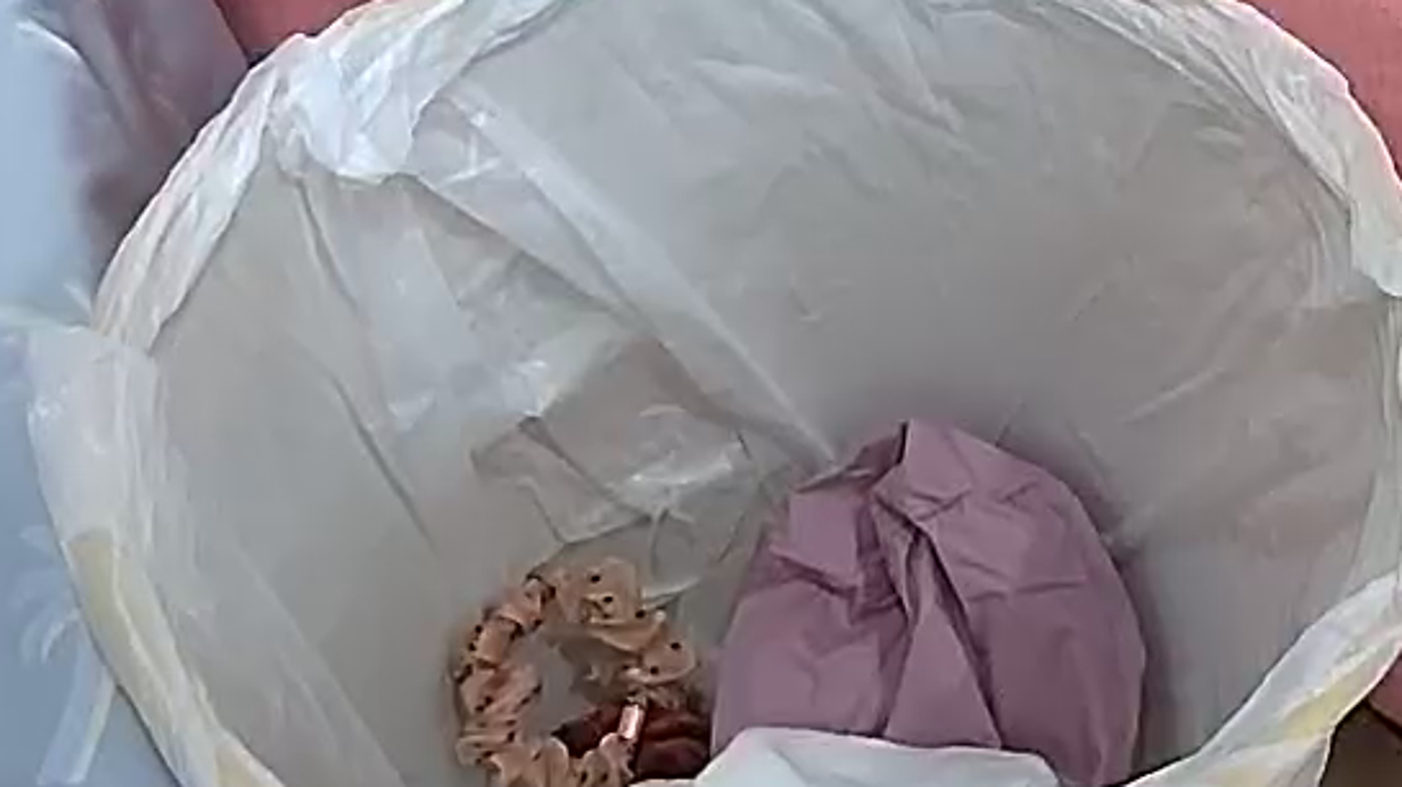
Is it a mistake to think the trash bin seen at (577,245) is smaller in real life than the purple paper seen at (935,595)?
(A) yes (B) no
A
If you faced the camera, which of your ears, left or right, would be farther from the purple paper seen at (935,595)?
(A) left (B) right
B
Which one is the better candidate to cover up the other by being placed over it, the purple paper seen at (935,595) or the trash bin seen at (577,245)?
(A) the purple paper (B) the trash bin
B
